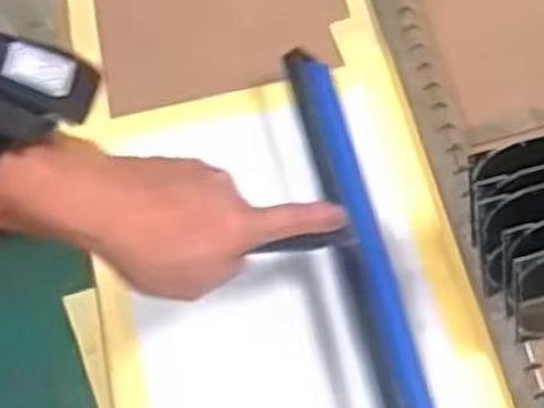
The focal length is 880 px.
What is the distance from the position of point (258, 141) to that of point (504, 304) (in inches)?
9.30

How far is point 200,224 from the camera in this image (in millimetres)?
497

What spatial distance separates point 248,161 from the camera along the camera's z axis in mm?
706

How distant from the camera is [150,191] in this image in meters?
0.485

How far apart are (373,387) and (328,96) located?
0.224 metres

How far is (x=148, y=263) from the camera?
481 millimetres

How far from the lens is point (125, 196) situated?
1.558ft

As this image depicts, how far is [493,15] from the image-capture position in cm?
72.8

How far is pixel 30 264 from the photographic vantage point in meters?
1.555

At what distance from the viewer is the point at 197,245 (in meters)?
0.494

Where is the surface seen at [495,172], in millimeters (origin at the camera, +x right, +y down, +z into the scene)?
(140, -20, 536)

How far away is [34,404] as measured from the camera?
146.0 cm

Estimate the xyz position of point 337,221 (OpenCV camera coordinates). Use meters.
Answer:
(0.043, 0.011, 0.562)

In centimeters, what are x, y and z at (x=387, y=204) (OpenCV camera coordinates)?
(8.7, 0.0, 64.5)
